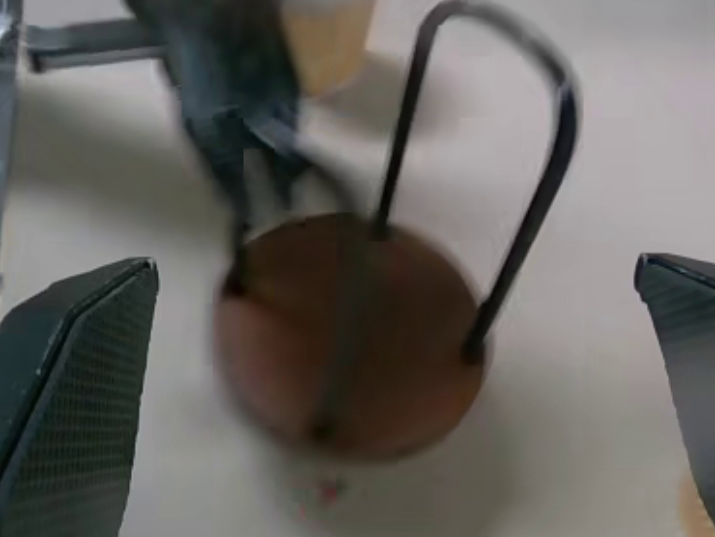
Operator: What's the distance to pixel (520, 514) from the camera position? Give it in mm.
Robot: About 302 mm
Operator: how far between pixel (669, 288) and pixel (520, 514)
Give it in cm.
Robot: About 22.6 cm
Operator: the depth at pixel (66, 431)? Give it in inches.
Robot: About 2.8 in
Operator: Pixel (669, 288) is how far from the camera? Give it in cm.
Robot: About 9.6 cm
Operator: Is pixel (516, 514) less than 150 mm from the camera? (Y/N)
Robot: N
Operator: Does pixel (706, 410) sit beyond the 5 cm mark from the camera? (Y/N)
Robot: Y
